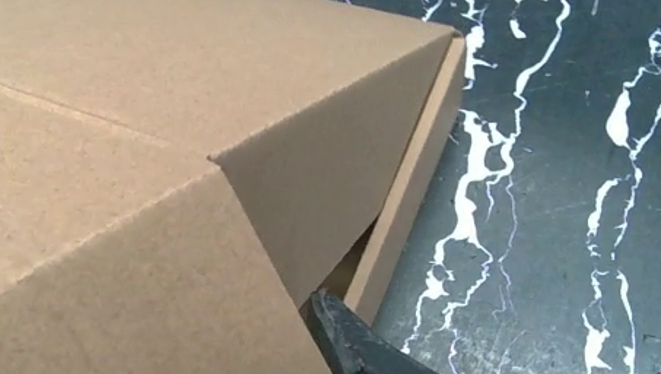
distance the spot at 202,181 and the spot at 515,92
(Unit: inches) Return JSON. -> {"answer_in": 9.3}
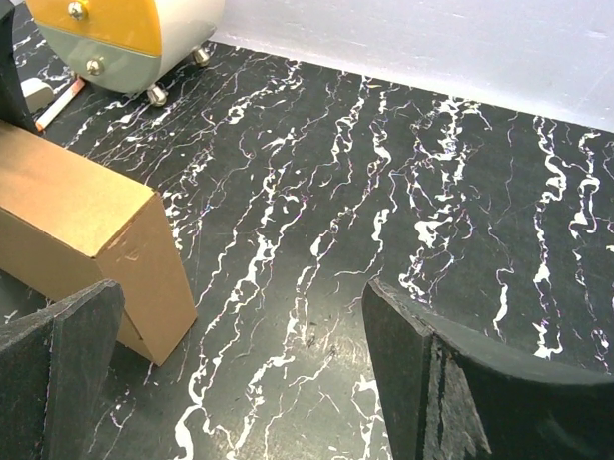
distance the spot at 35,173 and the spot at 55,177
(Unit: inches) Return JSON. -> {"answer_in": 0.6}
